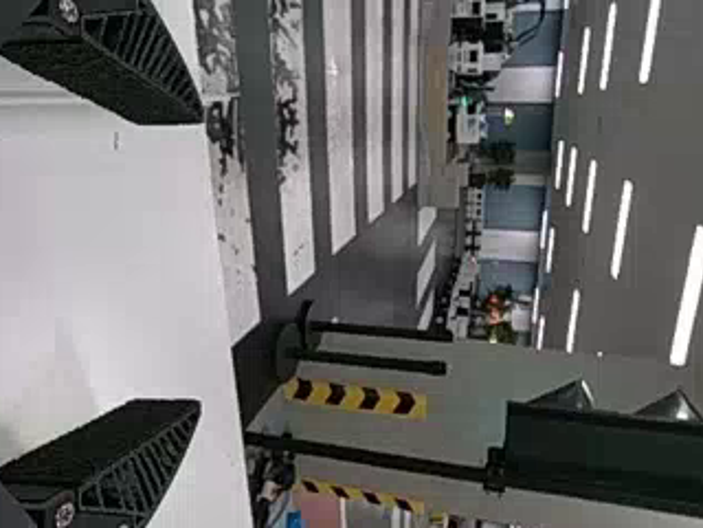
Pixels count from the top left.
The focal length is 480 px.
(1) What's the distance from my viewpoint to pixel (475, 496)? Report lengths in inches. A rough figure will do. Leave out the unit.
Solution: 98
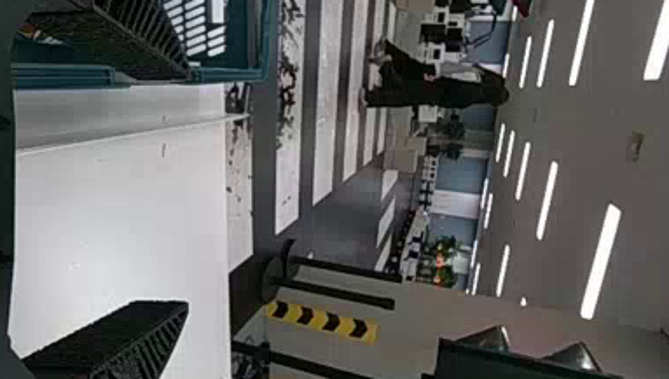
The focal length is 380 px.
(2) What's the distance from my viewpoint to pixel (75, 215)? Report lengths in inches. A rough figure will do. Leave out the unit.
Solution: 15
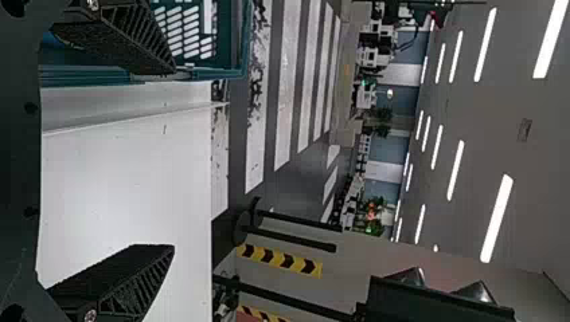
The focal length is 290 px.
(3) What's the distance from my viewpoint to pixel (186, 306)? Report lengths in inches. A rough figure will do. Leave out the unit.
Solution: 25
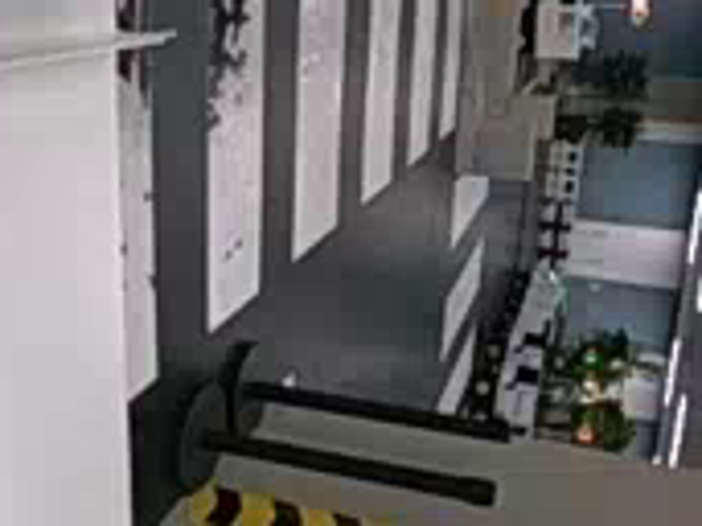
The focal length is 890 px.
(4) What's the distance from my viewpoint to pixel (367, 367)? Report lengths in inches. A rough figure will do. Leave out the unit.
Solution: 190
